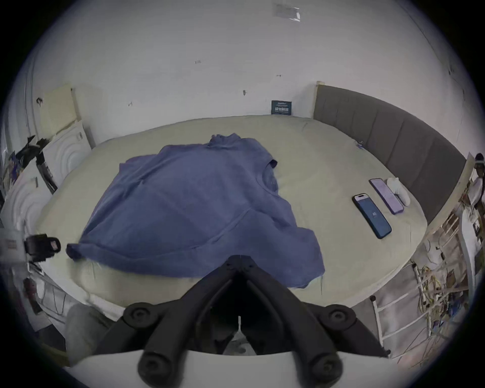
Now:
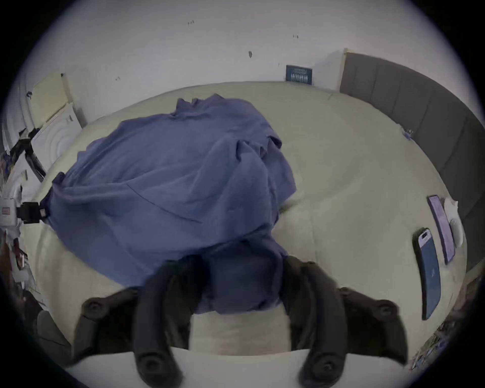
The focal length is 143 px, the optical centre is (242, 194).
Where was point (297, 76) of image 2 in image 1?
[280, 108]
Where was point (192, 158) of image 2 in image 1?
[238, 169]
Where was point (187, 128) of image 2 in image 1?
[227, 154]
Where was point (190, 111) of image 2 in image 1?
[221, 144]
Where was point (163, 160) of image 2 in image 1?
[221, 169]
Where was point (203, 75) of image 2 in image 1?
[208, 109]
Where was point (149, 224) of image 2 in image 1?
[229, 194]
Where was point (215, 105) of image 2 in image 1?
[238, 142]
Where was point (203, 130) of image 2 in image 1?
[238, 156]
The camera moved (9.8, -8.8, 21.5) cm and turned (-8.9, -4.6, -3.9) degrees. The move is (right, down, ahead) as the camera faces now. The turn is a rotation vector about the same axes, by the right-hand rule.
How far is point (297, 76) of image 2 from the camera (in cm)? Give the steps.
Match in image 1: (280, 108)
Lens distortion: too large to triangulate
Estimated depth: about 66.4 cm
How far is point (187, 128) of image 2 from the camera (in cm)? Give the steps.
Match in image 1: (227, 154)
Lens distortion: too large to triangulate
Estimated depth: about 23.8 cm
